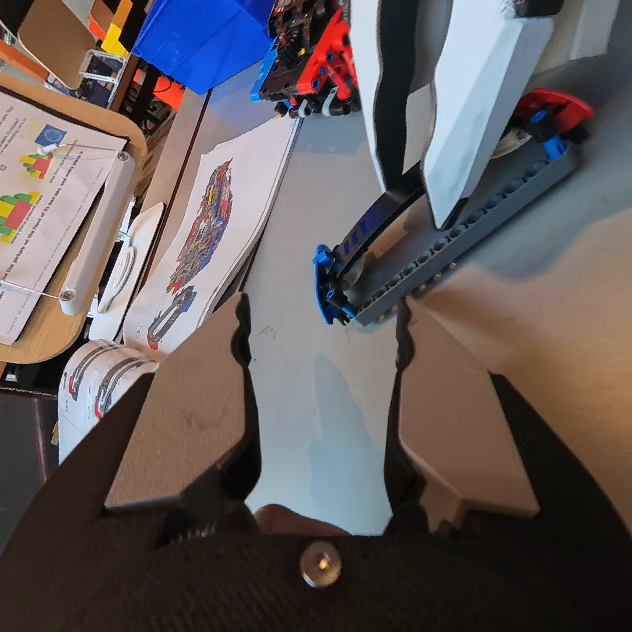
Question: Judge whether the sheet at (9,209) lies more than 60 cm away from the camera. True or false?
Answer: False

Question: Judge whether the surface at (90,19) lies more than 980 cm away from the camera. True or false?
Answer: False

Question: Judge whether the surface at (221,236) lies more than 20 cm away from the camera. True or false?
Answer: True

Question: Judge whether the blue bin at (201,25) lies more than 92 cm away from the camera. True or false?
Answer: False

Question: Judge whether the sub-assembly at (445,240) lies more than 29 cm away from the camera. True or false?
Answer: False

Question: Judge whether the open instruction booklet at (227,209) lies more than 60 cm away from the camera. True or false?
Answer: False

